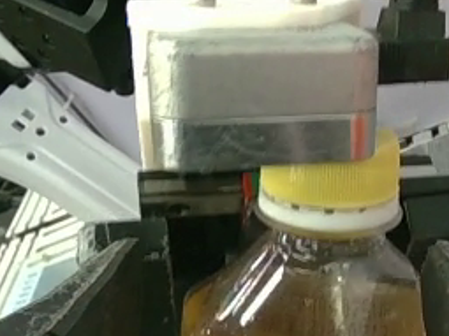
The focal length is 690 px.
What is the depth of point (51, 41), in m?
0.259
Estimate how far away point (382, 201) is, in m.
0.140
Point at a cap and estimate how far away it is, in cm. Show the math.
Position in the image: (354, 190)
Opposite edges: (261, 181), (398, 181)
Apparent span = 398 - 261 = 137 px
Real span ≈ 2.8 cm
Depth = focal length × real span / apparent span = 690 × 2.8 / 137 = 14.1 cm
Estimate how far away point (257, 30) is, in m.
0.121
